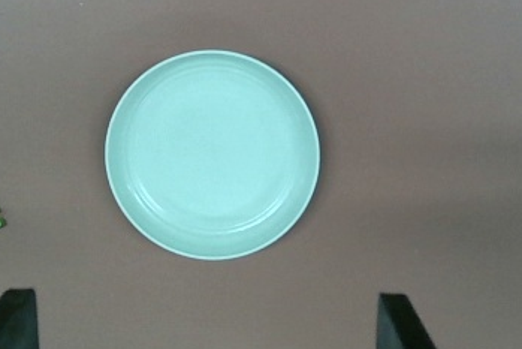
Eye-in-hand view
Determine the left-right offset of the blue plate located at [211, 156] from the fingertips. My estimate is 0.9 in to the left.
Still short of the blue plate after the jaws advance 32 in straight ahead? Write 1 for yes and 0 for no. 0
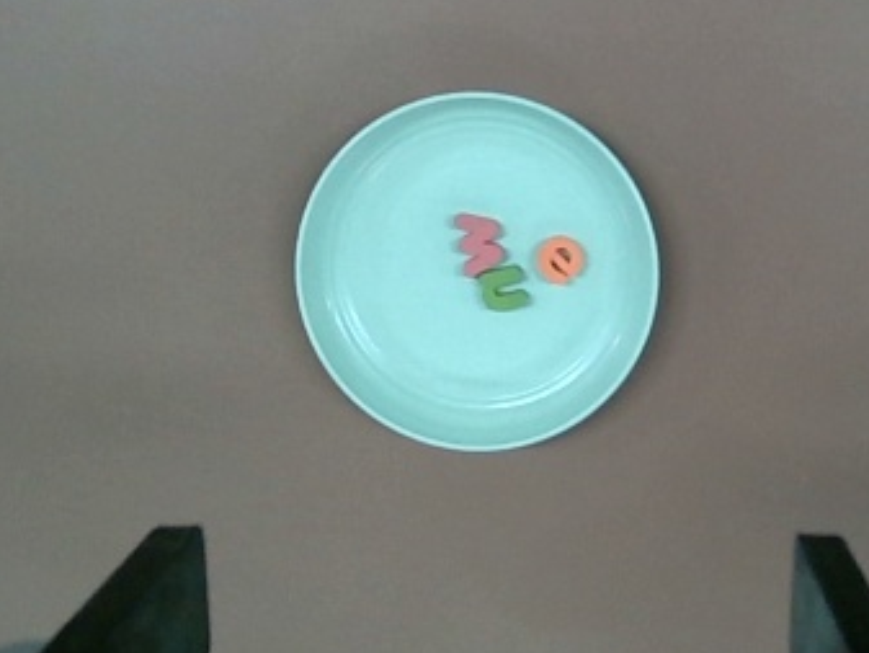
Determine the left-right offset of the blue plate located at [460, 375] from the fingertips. My estimate is 2.0 in to the left.
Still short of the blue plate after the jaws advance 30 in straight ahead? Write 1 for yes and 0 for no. 0
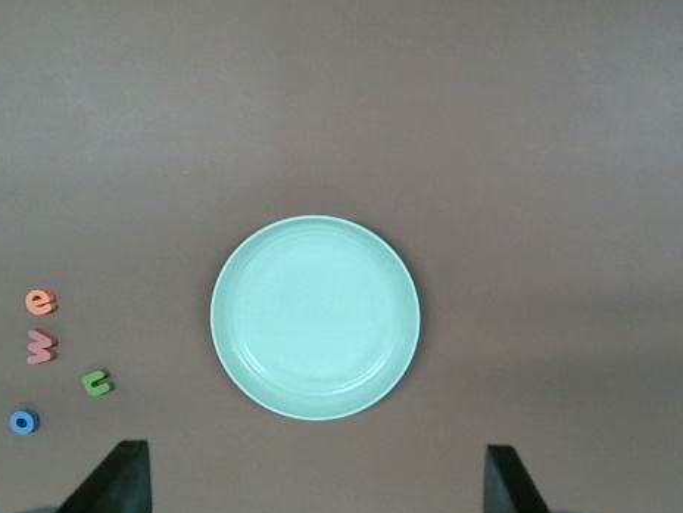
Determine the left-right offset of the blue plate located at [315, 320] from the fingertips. My estimate is 1.1 in to the left.
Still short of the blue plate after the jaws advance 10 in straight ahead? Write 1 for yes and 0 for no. 1
